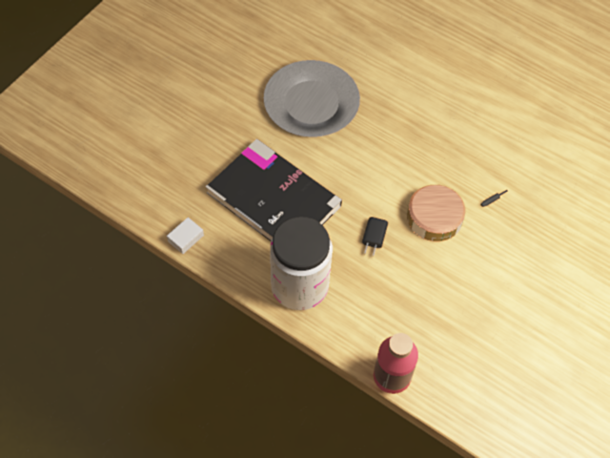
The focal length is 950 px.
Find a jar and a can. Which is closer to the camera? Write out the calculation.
Jar: at (300, 262), depth ≈ 125.6 cm
Can: at (436, 213), depth ≈ 141.4 cm
Compare the depths: 125.6 < 141.4
Answer: jar
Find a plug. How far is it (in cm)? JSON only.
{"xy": [375, 233], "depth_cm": 141.6}
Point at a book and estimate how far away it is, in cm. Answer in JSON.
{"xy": [271, 191], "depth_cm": 144.7}
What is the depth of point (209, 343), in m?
2.189
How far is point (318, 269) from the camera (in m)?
1.273
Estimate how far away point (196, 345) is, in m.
2.186
